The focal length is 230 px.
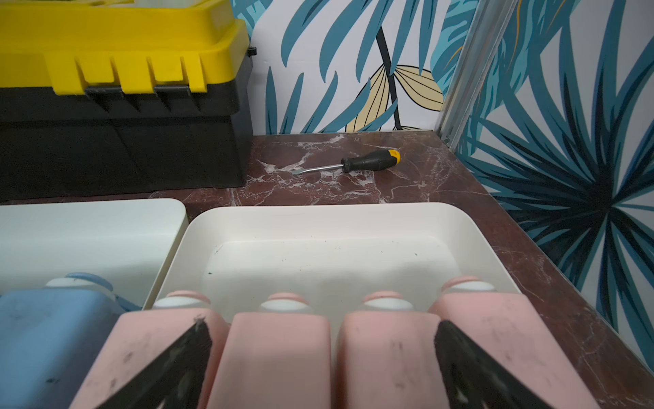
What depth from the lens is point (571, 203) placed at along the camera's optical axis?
0.279m

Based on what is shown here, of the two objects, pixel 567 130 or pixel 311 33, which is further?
pixel 311 33

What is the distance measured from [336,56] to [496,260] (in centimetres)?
35.8

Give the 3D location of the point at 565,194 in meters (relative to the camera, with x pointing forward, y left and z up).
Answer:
(0.284, -0.303, 0.008)

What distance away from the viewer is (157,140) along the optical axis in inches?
9.77

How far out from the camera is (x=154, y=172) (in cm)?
27.8

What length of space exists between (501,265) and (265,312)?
19.0 cm

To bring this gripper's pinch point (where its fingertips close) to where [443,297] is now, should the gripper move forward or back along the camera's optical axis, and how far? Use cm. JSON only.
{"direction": "forward", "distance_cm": 3.8}

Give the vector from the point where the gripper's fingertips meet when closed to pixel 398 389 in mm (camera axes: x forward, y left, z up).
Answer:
(4, -33, -25)

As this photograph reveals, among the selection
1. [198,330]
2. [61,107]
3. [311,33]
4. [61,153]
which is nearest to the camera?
[198,330]

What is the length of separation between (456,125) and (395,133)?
13.4 cm

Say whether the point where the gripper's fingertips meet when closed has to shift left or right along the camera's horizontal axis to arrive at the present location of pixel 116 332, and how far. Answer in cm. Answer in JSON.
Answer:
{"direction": "left", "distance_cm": 10.3}

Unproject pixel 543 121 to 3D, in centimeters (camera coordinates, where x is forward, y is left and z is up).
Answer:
(30.6, -29.6, 9.9)

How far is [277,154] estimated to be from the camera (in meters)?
0.373

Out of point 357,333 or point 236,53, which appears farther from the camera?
point 236,53

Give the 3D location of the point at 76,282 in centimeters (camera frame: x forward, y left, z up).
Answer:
(13.5, 14.5, -4.5)

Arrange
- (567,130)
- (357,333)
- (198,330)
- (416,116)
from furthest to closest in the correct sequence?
(416,116) → (567,130) → (357,333) → (198,330)

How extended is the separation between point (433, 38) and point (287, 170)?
1.059 ft

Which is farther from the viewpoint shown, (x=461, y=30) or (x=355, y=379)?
(x=461, y=30)

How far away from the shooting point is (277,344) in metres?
0.111

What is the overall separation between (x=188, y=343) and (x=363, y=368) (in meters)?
0.074

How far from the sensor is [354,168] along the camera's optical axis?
1.113 feet

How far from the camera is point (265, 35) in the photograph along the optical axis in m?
0.361

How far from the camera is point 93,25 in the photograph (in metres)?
0.181

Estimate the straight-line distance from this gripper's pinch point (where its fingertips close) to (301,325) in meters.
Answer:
0.026

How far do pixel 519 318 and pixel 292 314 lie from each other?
0.120 metres

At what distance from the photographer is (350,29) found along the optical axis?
368 millimetres
